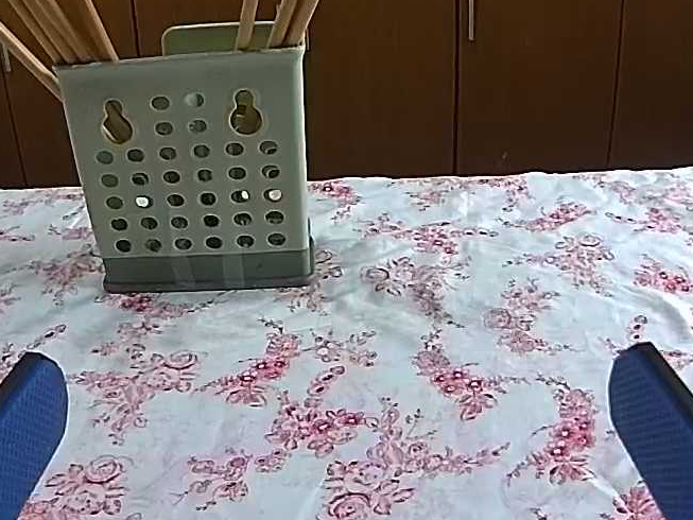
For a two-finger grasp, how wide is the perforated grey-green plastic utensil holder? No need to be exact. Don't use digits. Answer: Thirteen centimetres
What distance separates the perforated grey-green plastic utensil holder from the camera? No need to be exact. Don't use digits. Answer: Thirty-four centimetres
